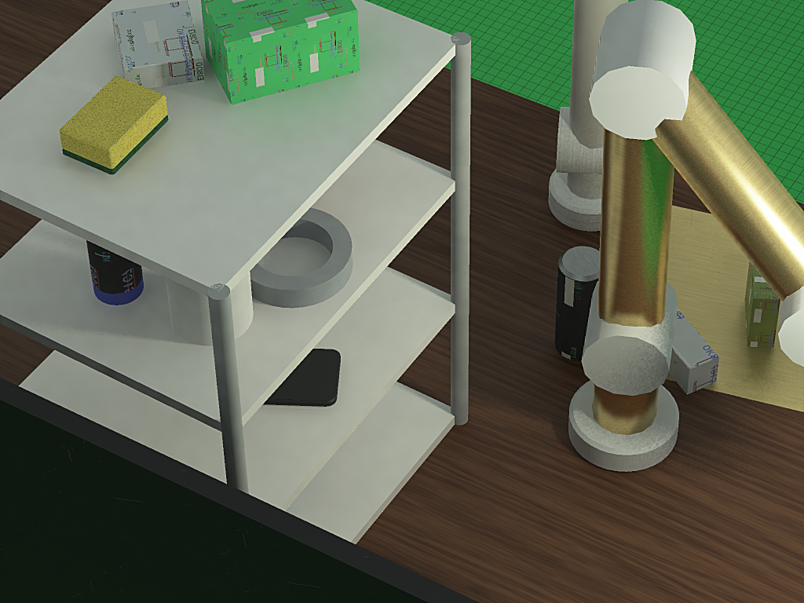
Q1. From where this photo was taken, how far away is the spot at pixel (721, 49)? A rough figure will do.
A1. 4.1 m

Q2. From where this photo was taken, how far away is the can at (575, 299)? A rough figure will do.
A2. 2.7 m

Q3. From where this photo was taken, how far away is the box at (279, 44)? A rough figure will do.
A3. 2.2 m

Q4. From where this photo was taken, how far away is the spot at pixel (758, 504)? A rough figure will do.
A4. 2.6 m

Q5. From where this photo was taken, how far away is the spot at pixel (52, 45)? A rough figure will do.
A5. 3.1 m

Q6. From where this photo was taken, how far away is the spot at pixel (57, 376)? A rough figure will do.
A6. 2.5 m

